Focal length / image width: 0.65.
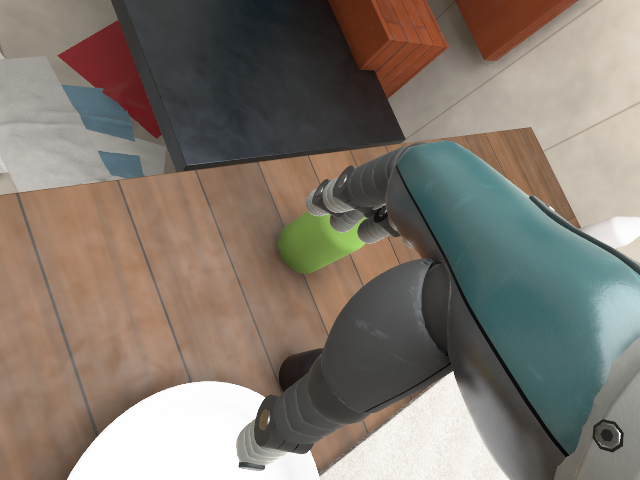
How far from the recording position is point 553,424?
0.07 m

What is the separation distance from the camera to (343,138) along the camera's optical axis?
3.359 ft

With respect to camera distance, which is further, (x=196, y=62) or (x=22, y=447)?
(x=196, y=62)

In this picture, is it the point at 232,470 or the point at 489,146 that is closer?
the point at 232,470

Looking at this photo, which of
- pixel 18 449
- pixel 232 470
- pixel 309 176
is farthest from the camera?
pixel 309 176

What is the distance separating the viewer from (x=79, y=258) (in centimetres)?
40.5

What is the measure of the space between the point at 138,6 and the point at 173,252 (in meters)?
0.61

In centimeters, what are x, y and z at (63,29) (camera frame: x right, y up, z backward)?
(-75.2, 61.7, -124.4)

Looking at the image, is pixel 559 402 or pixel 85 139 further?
pixel 85 139

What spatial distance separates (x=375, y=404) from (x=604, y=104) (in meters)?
1.43

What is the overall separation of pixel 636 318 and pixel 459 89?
5.313 ft

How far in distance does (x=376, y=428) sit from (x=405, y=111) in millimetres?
1426

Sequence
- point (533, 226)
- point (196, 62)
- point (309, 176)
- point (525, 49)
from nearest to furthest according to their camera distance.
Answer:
1. point (533, 226)
2. point (309, 176)
3. point (196, 62)
4. point (525, 49)

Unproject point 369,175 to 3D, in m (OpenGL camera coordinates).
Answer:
(0.019, 0.024, -0.159)

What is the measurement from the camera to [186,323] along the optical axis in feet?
1.45

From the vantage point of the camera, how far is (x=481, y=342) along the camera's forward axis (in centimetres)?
7.9

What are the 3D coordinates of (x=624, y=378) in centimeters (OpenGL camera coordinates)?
(4.5, -2.0, -6.2)

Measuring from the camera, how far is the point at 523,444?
7.1cm

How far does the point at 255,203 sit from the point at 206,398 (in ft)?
0.81

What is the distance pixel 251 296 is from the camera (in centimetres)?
49.6

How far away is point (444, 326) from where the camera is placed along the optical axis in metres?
0.09

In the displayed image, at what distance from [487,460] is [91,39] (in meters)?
1.48

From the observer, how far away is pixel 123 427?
0.34m
